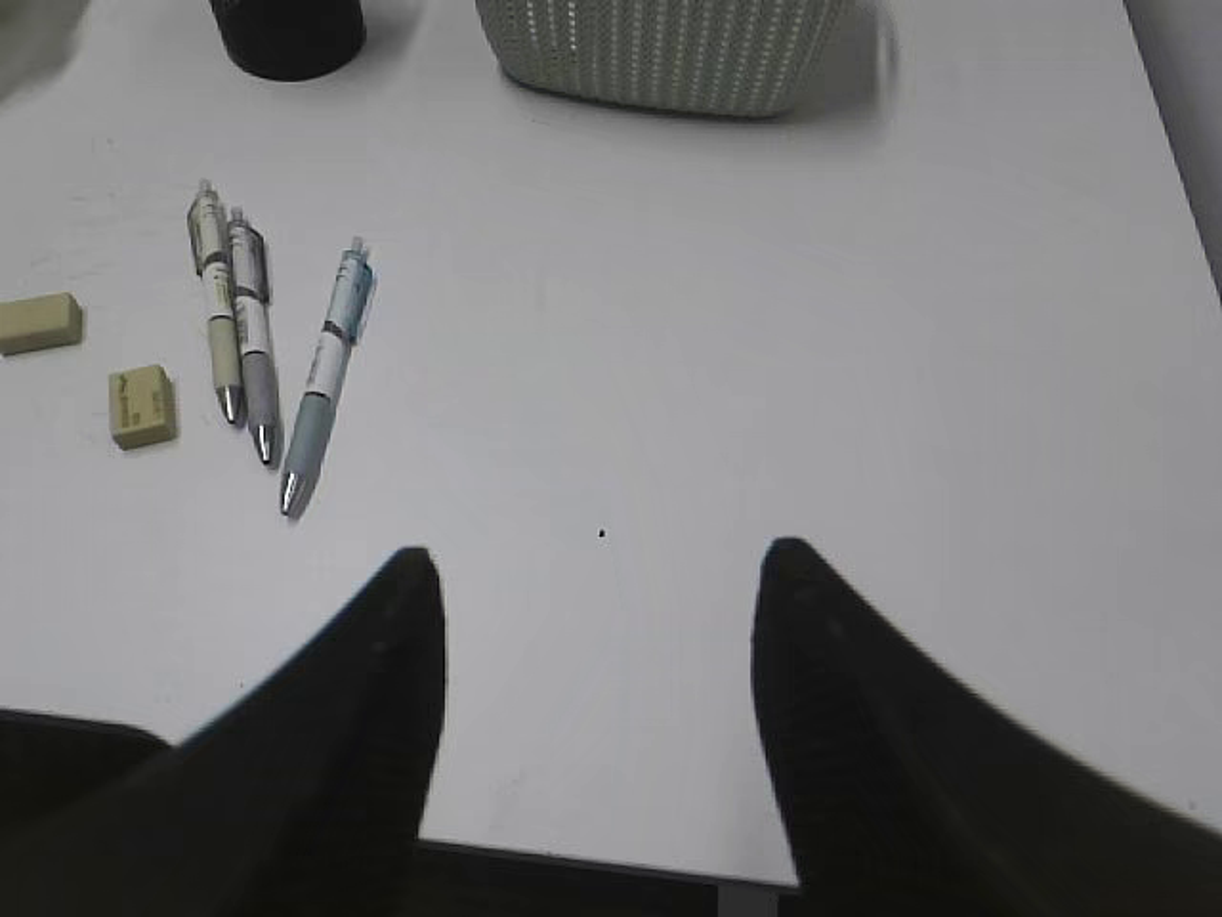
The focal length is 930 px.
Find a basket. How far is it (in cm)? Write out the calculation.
Pixel: (659, 46)
Opposite edges: (497, 60), (820, 60)
Size in pixels = 820 - 497 = 323 px
True size ≈ 16.4 cm
Depth = focal length · true size / size in pixels = 930 · 16.4 / 323 = 47.2 cm
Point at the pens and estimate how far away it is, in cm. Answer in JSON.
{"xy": [327, 373], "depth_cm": 38.8}
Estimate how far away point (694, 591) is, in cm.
34.6
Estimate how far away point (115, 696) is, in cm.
32.0
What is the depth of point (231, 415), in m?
0.374
